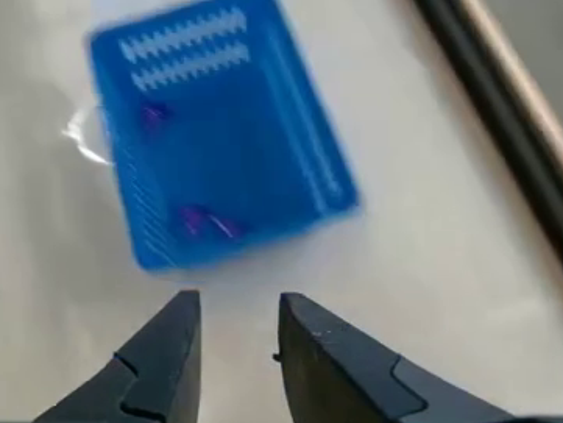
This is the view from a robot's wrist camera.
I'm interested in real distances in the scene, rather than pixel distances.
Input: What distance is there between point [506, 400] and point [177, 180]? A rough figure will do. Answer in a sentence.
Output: Point [177, 180] lies at a distance from point [506, 400] of about 0.22 metres.
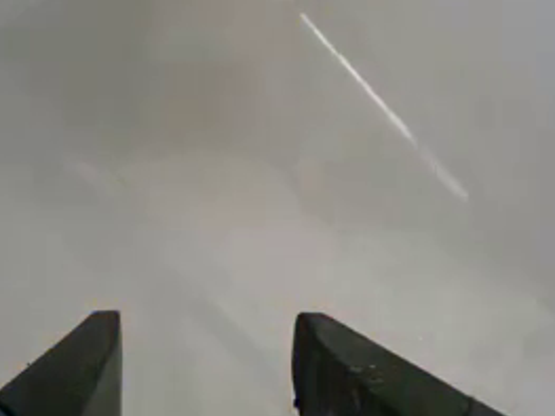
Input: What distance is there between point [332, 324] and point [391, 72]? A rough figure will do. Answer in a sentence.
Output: Point [391, 72] lies at a distance from point [332, 324] of about 0.15 metres.
